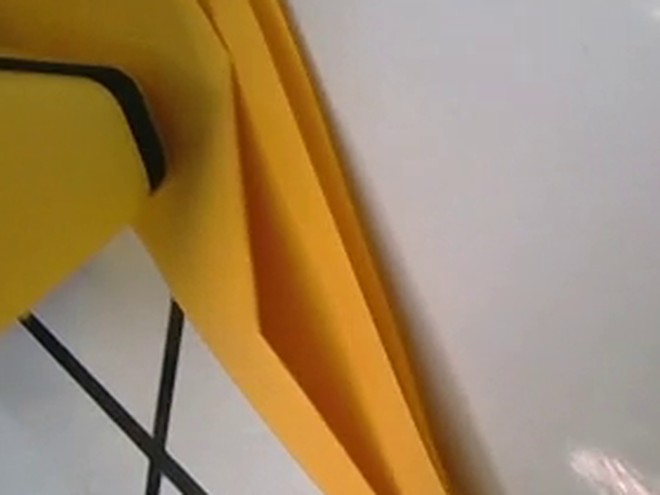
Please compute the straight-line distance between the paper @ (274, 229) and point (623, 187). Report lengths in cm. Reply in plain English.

Between the paper @ (274, 229) and point (623, 187), the distance is 4.5 centimetres.

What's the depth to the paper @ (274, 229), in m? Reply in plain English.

From where the picture was taken, the paper @ (274, 229) is about 0.109 metres away.

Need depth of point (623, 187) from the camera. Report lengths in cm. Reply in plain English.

Point (623, 187) sits 7.5 centimetres from the camera.

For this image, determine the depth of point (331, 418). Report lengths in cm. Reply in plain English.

Point (331, 418) lies at roughly 10.4 centimetres from the camera.

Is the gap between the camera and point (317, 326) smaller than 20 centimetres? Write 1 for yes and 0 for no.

1

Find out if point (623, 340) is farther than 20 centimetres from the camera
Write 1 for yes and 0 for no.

0

